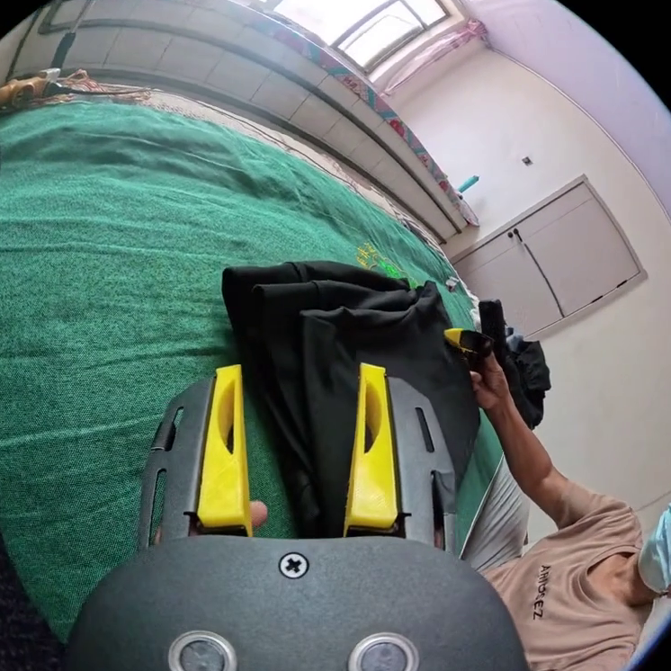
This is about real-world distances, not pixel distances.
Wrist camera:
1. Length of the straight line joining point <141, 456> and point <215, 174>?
349 millimeters
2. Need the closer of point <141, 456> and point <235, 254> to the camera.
point <141, 456>
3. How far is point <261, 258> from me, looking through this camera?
262 millimeters
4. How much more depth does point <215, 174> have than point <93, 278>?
160 millimeters
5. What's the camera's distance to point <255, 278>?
195 millimeters
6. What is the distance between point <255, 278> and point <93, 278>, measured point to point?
127 millimeters
